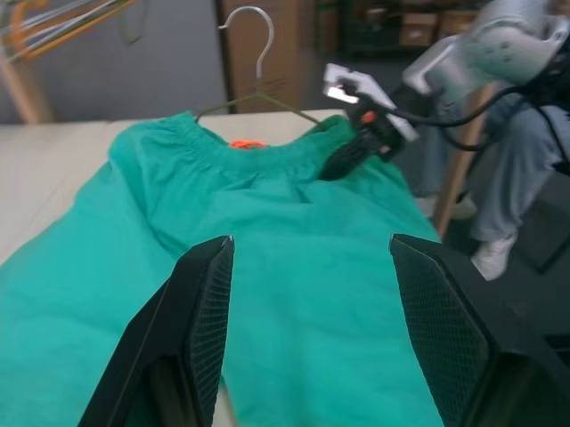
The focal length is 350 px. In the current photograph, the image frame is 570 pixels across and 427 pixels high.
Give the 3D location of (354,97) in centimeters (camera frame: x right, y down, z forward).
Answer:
(6.7, -11.5, 34.2)

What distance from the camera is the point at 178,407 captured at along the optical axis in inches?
2.49

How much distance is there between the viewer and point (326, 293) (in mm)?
277

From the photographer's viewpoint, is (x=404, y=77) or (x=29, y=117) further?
(x=29, y=117)

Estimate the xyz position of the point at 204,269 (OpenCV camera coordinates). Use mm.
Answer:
(-18, 12, 77)

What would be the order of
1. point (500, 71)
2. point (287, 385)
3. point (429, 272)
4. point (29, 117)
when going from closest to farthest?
1. point (429, 272)
2. point (287, 385)
3. point (500, 71)
4. point (29, 117)

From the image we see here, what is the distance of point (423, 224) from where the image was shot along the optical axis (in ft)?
1.15

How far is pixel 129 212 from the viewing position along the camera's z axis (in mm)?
342

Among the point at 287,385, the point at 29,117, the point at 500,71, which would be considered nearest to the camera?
the point at 287,385

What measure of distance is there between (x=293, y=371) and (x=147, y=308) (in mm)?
183

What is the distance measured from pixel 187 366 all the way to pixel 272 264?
0.775ft

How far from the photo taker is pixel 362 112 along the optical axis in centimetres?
34.2

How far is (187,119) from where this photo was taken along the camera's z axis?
1.361 feet

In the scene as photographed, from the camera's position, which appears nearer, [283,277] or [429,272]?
[429,272]

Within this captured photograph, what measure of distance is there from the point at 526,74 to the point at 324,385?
0.32 m

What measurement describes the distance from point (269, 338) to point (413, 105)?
0.852 feet

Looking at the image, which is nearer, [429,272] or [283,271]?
[429,272]

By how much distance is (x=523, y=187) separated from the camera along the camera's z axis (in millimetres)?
1007

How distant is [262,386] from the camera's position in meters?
0.22

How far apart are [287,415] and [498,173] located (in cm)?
107.4

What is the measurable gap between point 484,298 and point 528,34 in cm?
33.4

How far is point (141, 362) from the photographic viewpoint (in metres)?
0.06

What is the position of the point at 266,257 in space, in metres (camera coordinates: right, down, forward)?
(-0.016, 0.036, 0.303)
